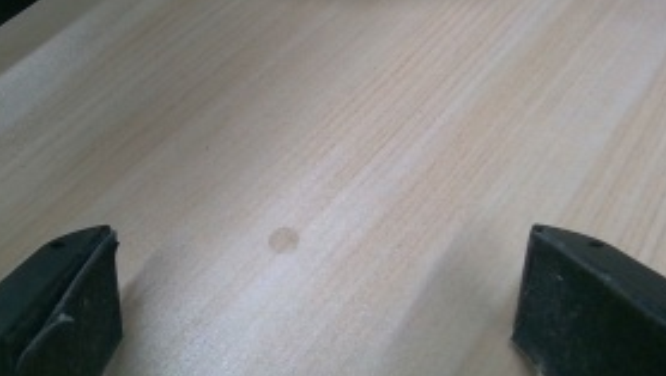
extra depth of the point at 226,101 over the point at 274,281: 0.9 in
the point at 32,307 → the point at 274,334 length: 2.0 in
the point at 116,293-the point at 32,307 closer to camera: The point at 32,307
